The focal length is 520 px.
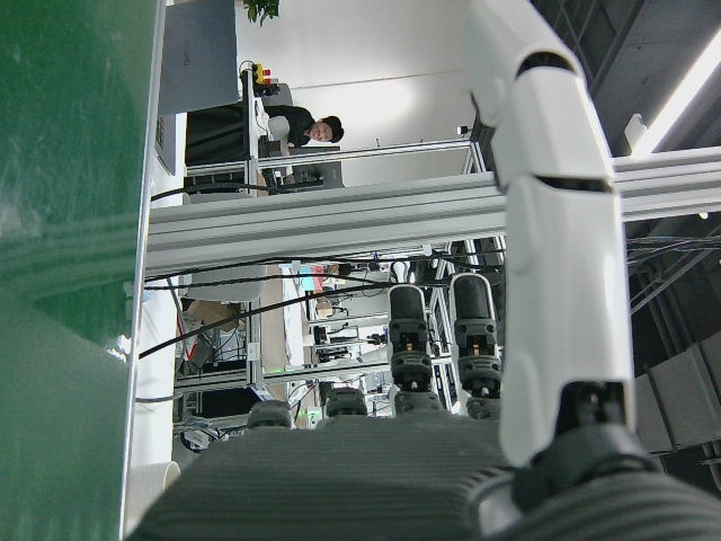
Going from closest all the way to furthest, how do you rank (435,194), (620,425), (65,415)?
(620,425) → (65,415) → (435,194)

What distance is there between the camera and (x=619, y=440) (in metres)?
0.072

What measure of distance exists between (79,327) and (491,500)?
0.721ft

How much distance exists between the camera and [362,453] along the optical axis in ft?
0.306

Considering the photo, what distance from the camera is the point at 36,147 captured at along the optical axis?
213 mm

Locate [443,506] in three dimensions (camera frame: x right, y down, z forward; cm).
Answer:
(1.2, 3.5, 7.8)

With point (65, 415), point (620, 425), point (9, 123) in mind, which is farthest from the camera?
point (65, 415)

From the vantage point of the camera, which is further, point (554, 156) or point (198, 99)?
point (198, 99)

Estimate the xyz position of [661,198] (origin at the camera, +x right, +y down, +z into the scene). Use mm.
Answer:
(289, -73, 503)

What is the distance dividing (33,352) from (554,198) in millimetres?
200

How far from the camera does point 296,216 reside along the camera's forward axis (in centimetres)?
50.0

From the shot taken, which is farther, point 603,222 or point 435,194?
point 435,194

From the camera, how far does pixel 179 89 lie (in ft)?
3.593

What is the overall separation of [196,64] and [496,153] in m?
1.164

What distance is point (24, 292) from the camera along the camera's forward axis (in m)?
0.196

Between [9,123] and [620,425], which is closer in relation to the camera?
[620,425]

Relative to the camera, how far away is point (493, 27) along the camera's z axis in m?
0.103

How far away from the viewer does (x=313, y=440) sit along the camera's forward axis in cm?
9.9

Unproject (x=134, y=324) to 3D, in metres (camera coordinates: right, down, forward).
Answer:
(-0.136, 0.030, 0.313)

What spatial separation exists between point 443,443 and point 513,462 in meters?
0.016

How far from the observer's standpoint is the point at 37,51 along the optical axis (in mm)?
218

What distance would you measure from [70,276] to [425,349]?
0.161 metres

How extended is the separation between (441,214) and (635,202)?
0.615 feet
